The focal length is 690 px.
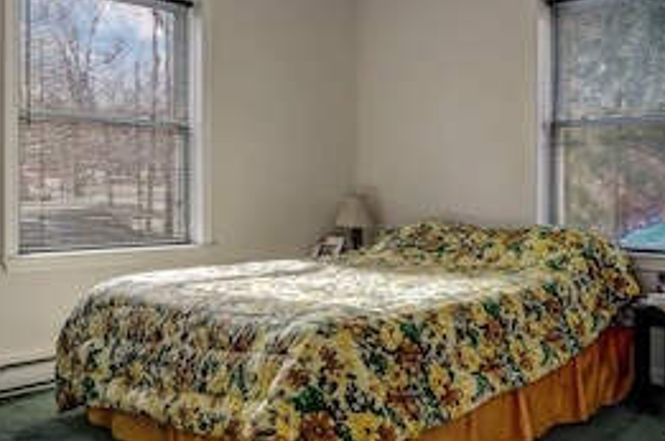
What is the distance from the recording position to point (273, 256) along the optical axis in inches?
177

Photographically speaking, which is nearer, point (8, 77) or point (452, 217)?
point (8, 77)

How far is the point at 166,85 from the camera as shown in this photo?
4.10m

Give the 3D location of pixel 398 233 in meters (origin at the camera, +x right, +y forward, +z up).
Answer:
(0.43, 4.15, -0.07)

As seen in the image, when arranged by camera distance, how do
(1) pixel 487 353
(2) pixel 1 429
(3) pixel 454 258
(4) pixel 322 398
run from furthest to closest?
(3) pixel 454 258, (2) pixel 1 429, (1) pixel 487 353, (4) pixel 322 398

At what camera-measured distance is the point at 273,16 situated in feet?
14.5

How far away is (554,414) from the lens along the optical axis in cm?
281

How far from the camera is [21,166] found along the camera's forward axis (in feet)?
11.9

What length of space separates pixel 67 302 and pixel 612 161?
2.93m

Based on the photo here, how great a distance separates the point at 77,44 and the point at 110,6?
0.29m

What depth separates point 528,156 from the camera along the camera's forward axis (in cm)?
382

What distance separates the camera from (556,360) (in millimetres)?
2715

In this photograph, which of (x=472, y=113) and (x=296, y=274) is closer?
(x=296, y=274)

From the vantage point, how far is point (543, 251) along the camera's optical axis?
330cm

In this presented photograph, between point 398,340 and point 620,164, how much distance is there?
1984mm

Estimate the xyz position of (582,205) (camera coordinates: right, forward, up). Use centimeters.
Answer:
(142, 371, 9)

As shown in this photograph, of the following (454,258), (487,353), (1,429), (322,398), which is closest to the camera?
(322,398)

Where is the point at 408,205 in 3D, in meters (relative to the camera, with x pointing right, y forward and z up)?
(0.54, 4.56, 0.11)

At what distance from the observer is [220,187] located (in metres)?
4.22

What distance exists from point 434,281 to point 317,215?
5.93 ft

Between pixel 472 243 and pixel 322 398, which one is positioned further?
pixel 472 243

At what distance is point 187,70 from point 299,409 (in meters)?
2.66

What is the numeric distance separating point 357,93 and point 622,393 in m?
2.71
